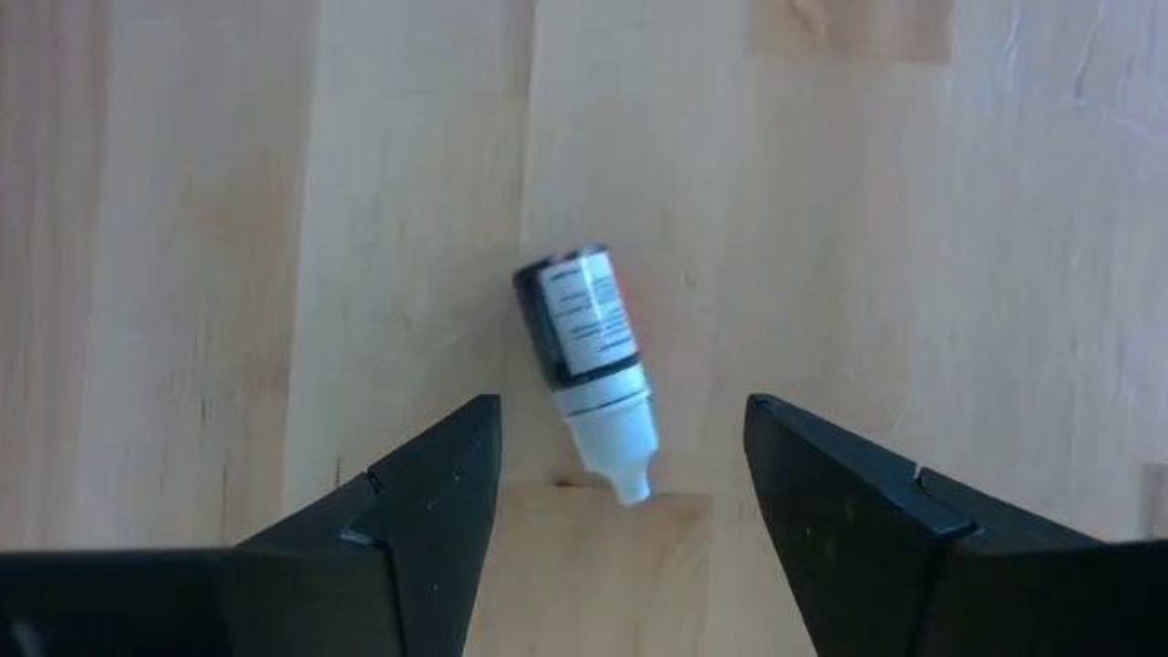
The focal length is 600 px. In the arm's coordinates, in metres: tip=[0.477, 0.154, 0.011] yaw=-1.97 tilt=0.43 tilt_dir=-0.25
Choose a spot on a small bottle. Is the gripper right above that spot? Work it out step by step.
Small bottle: at (566, 285)
Going straight down, the gripper lands at: (640, 428)
Error right in the picture ≈ -0.013 m
Error up in the picture ≈ 0.026 m
Picture right, in the arm's axes = (cos(yaw), sin(yaw)) = (cos(-1.97), sin(-1.97)) = (-0.389, -0.921)
Picture up, in the arm's axes = (-sin(yaw), cos(yaw)) = (0.921, -0.389)
Move = error right × picture right + error up × picture up = -0.013 × (-0.389, -0.921) + 0.026 × (0.921, -0.389) = (0.029, 0.002) m
Target = tip + move = (0.477, 0.154) + (0.029, 0.002) = (0.506, 0.156) m
Length of the move = √(0.029² + 0.002²) = 0.029 m
Lined up (within 0.02 m)? 0.029 ≥ 0.02, so no
